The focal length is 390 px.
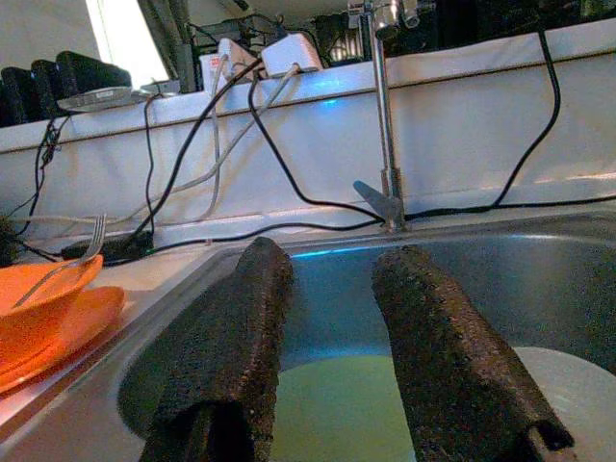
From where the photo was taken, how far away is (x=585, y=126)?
0.525 m

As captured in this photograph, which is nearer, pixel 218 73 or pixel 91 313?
pixel 91 313

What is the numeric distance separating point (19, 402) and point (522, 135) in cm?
61.6

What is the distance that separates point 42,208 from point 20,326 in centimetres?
49.6

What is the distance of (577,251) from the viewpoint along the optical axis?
430 mm

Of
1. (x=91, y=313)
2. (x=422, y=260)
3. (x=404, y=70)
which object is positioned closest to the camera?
(x=422, y=260)

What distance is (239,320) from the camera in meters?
0.068

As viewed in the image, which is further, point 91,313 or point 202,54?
point 202,54

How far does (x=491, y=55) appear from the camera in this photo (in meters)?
0.495

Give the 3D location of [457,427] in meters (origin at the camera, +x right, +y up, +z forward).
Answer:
(0.024, -0.032, 0.061)

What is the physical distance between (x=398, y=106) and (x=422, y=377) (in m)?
0.531

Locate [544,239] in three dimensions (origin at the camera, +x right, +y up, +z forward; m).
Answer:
(0.279, -0.014, 0.455)

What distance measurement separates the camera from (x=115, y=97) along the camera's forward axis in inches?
21.76

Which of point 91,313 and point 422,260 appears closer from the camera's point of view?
point 422,260

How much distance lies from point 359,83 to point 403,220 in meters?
0.197

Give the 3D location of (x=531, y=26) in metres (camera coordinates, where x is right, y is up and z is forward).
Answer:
(0.291, 0.260, 0.502)

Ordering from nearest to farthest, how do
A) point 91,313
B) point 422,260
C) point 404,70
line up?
point 422,260, point 91,313, point 404,70

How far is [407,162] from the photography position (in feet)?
1.887

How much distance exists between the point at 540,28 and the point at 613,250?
0.948ft

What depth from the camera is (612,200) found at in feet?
1.716

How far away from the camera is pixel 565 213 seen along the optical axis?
1.678 ft

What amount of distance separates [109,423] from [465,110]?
537 mm

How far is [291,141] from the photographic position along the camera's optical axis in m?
0.580
